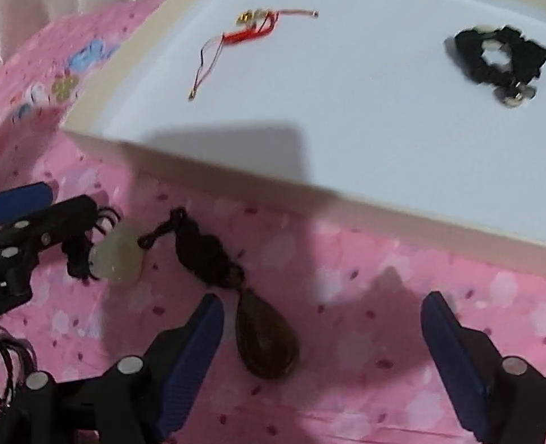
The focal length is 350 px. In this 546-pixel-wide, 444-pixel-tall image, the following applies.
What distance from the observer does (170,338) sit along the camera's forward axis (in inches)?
3.63

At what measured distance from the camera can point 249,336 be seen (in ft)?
0.446

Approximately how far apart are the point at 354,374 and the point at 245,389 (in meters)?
0.046

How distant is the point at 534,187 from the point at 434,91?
8.3 cm

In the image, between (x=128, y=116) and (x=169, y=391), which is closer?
(x=169, y=391)

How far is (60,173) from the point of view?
0.688 ft

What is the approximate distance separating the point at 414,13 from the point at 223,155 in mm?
184

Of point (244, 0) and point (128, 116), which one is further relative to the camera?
point (244, 0)

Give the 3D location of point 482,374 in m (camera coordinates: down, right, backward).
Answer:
(0.038, 0.049, -0.068)

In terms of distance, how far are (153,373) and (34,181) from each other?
20.7 cm

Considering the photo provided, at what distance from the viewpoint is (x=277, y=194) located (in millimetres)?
151

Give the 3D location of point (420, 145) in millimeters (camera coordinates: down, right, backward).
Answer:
(-40, 77, -169)

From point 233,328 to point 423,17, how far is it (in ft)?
0.818

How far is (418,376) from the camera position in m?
0.123

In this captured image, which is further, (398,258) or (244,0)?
(244,0)

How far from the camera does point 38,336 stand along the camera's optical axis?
0.529ft

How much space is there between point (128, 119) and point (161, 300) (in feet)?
0.428

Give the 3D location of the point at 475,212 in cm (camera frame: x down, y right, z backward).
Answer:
(-0.4, 9.7, -14.7)

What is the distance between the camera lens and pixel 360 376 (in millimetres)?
128

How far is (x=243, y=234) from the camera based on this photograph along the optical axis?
0.546ft

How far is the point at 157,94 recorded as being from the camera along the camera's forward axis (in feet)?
0.732

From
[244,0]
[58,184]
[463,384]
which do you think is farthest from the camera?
[244,0]

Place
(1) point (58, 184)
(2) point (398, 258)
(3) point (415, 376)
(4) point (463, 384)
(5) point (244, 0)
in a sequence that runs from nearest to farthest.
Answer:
(4) point (463, 384) < (3) point (415, 376) < (2) point (398, 258) < (1) point (58, 184) < (5) point (244, 0)
